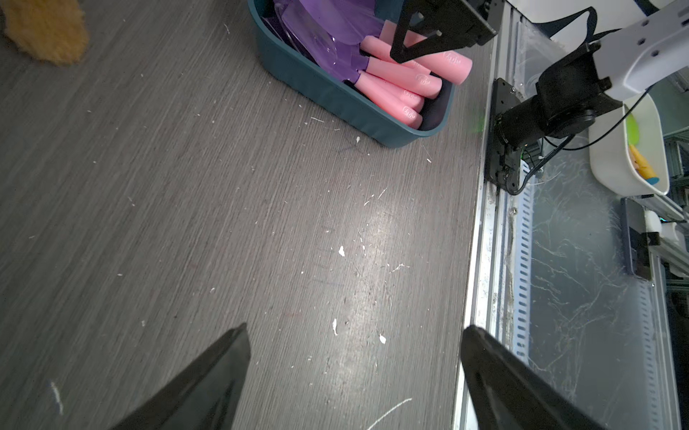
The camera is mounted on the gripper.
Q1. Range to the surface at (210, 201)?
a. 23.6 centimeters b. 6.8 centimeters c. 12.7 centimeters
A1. a.

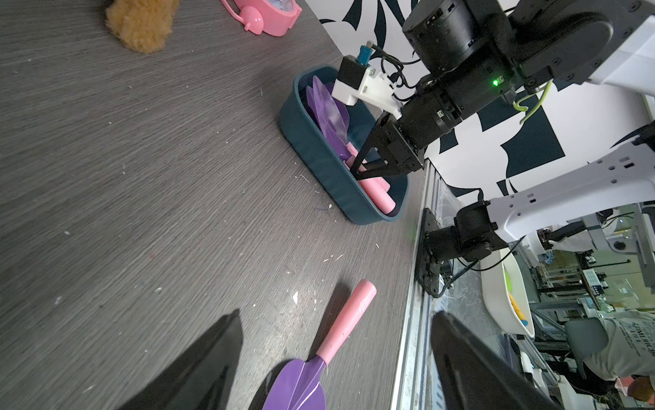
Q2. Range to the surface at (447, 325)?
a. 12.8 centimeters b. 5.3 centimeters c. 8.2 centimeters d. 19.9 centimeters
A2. c.

